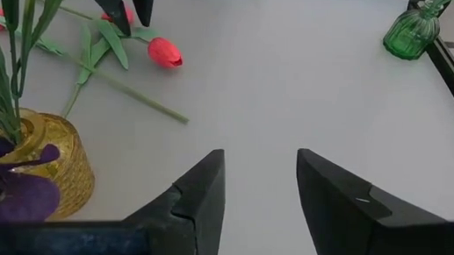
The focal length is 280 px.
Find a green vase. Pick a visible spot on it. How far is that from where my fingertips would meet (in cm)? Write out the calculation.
Where the fingertips would meet: at (262, 161), depth ≈ 10.9 cm
Green vase: at (414, 31), depth ≈ 42.3 cm
Forward = object depth - fingertip depth = 42.3 - 10.9 = 31.4 cm
Right of the fingertips ≈ 26.0 cm
Down from the fingertips ≈ -14.1 cm
Straight-line distance = sqrt(forward^2 + right^2 + down^2) = sqrt(31.4^2 + 26.0^2 + (-14.1)^2) = 43.1 cm
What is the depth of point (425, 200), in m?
0.308
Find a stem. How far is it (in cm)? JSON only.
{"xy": [140, 97], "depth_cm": 34.0}
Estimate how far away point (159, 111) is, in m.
0.333
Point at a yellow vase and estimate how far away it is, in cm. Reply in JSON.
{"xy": [46, 129], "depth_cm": 20.8}
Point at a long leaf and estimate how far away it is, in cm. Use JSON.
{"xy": [105, 28], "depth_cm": 38.1}
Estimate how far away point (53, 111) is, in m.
0.315
